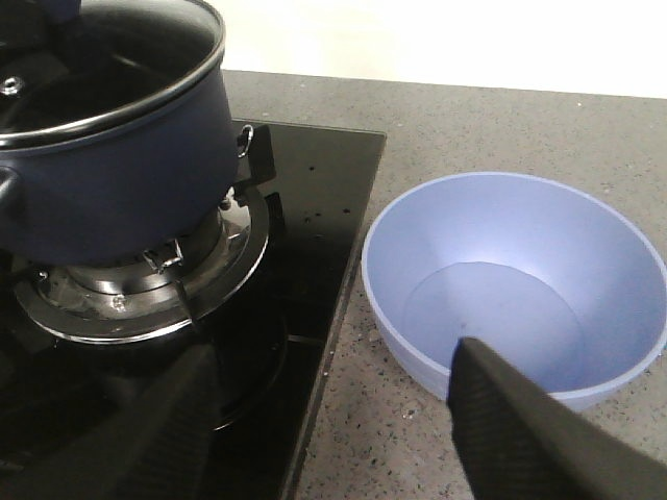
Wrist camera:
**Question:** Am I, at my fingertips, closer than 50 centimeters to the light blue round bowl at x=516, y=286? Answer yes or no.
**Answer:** Yes

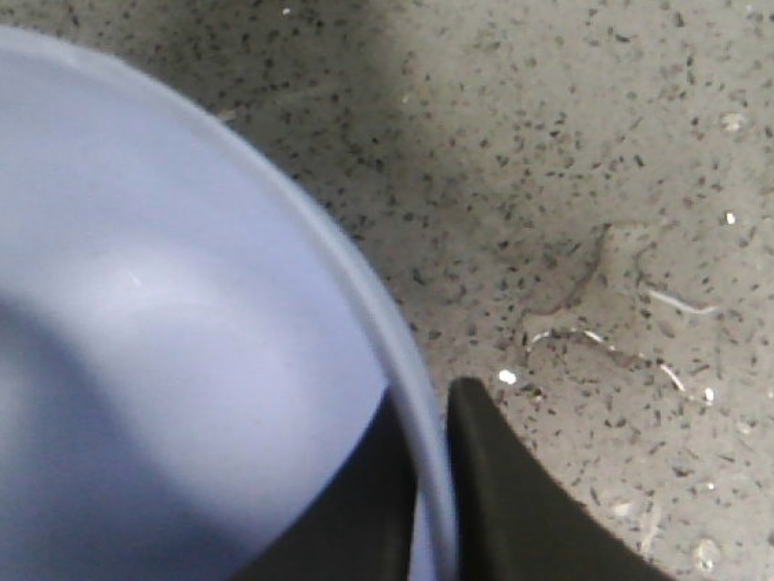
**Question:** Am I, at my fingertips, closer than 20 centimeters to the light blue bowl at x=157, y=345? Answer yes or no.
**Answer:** Yes

